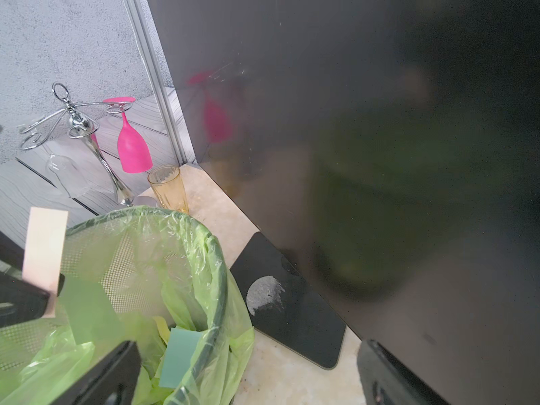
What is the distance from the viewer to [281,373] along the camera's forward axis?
1.179 feet

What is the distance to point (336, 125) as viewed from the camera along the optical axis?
15.3 cm

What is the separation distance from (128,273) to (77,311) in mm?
75

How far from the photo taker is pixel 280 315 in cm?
41.3

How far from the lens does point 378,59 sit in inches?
4.62

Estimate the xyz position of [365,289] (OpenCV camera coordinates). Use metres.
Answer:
(0.077, 0.067, 0.192)

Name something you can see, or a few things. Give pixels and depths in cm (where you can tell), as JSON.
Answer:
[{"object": "opaque pink goblet", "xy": [133, 147], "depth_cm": 55.2}, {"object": "clear amber tumbler", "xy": [170, 189]}, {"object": "mirror-bright metal rack", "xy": [77, 122]}]

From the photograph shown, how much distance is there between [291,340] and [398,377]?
356mm

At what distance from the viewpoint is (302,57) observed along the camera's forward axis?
0.15 metres

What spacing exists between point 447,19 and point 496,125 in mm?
40

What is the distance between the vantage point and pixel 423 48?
0.332 ft

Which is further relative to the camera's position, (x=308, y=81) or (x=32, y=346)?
(x=32, y=346)

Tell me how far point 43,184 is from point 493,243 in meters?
0.82

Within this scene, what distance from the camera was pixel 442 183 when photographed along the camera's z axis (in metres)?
0.11

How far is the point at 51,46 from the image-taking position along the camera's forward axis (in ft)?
1.60

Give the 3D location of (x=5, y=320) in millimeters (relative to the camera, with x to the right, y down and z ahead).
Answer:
(-173, 71, 130)

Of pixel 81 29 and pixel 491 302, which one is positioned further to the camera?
pixel 81 29

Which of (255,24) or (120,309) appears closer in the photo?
(255,24)
